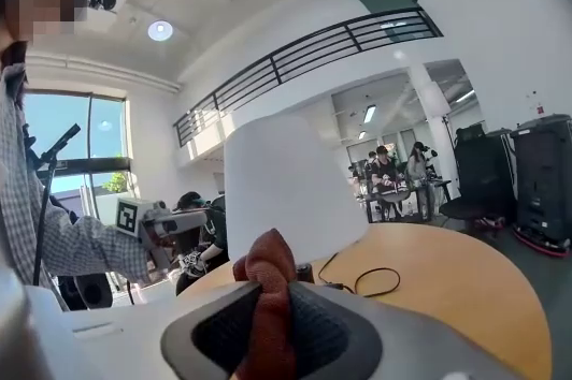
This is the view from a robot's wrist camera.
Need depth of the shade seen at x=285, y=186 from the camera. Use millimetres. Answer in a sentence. Seen from the camera, the shade seen at x=285, y=186 lies at a depth of 166 mm.
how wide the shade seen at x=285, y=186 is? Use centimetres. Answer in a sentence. To fit around the shade seen at x=285, y=186, the fingers should spread 15.4 cm.
